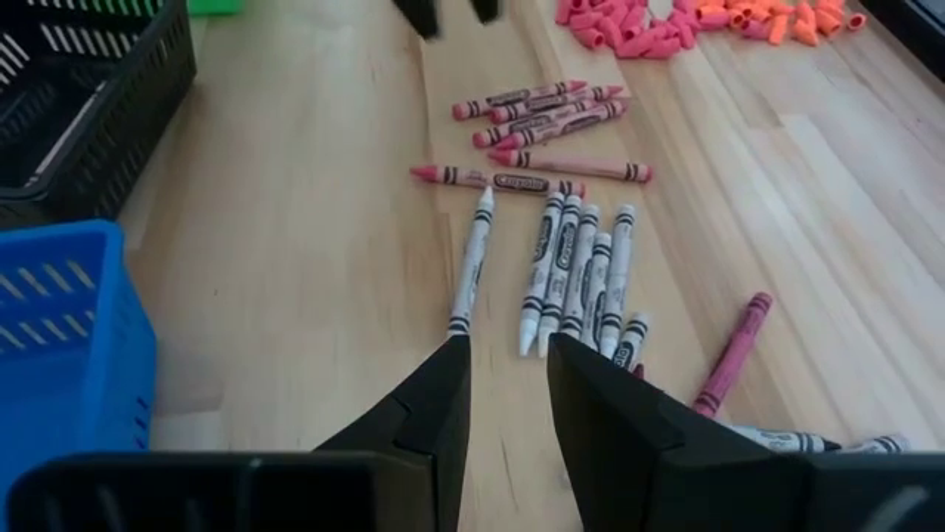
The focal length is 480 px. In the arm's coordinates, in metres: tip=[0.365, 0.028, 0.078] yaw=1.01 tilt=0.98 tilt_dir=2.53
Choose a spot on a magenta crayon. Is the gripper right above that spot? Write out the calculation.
Magenta crayon: pixel (716, 386)
Where the gripper would land: (477, 452)
Offset right in the image ≈ 0.100 m
Offset up in the image ≈ 0.027 m
Image right, in the arm's axes = (cos(yaw), sin(yaw)) = (cos(1.01), sin(1.01)) = (0.532, 0.847)
Image up, in the arm's axes = (-sin(yaw), cos(yaw)) = (-0.847, 0.532)
Move = offset right * image right + offset up * image up = 0.100 * (0.532, 0.847) + 0.027 * (-0.847, 0.532) = (0.030, 0.099) m
Goal = tip + move = (0.365, 0.028) + (0.030, 0.099) = (0.395, 0.127) m
Distance to move = sqrt(0.030^2 + 0.099^2) = 0.103 m
Lined up (within 0.02 m)? 0.103 >= 0.02, so no
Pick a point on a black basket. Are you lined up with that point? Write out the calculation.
Black basket: pixel (96, 53)
Where the gripper would land: (477, 452)
Offset right in the image ≈ -0.219 m
Offset up in the image ≈ 0.206 m
Image right, in the arm's axes = (cos(yaw), sin(yaw)) = (cos(1.01), sin(1.01)) = (0.532, 0.847)
Image up, in the arm's axes = (-sin(yaw), cos(yaw)) = (-0.847, 0.532)
Move = offset right * image right + offset up * image up = -0.219 * (0.532, 0.847) + 0.206 * (-0.847, 0.532) = (-0.291, -0.076) m
Goal = tip + move = (0.365, 0.028) + (-0.291, -0.076) = (0.074, -0.048) m
Distance to move = sqrt((-0.291)^2 + (-0.076)^2) = 0.301 m
Lined up (within 0.02 m)? 0.301 >= 0.02, so no
